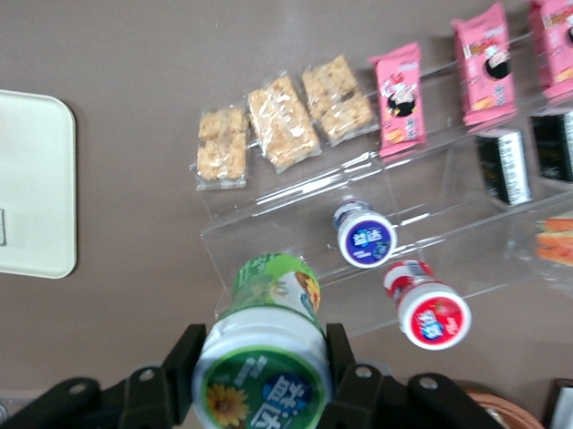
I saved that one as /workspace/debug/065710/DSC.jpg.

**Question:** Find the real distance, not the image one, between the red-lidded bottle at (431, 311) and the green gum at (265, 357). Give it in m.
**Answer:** 0.208 m

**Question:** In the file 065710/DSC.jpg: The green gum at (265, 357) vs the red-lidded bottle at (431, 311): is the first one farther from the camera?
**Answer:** no

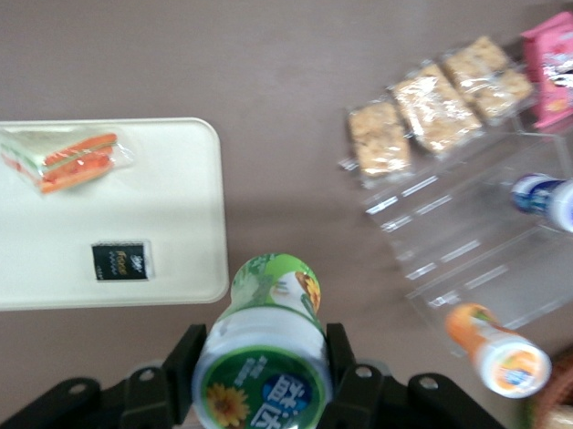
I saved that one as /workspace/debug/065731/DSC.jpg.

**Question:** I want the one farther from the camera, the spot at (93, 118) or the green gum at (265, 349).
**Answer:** the spot at (93, 118)

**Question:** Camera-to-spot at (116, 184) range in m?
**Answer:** 0.492 m

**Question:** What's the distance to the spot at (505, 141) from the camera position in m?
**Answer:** 0.494 m

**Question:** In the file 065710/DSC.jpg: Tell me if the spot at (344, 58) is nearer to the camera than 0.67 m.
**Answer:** yes

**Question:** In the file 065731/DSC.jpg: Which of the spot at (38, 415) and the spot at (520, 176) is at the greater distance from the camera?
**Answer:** the spot at (520, 176)

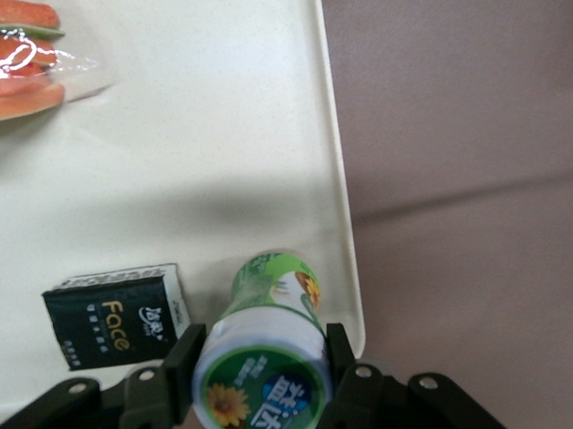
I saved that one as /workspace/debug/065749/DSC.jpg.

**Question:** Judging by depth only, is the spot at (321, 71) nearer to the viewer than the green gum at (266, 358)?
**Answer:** no

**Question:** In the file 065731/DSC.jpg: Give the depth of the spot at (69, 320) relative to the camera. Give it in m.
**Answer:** 0.538 m

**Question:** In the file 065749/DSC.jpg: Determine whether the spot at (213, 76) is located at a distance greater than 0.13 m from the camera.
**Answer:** yes

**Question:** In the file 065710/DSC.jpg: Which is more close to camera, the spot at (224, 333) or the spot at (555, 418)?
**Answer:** the spot at (224, 333)

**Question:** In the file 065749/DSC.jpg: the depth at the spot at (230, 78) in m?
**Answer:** 0.197 m

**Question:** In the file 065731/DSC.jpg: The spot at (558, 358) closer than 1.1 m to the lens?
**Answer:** yes

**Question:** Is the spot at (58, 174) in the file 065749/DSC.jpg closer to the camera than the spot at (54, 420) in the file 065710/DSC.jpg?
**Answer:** no

